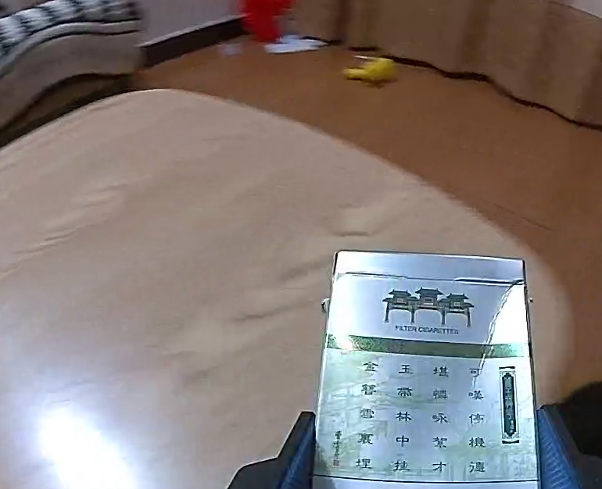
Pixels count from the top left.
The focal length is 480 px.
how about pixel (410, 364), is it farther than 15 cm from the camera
No
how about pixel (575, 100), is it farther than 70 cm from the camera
Yes
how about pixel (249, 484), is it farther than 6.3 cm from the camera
Yes
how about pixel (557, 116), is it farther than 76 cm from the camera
Yes
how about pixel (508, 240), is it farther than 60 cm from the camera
No
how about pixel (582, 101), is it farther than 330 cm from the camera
No
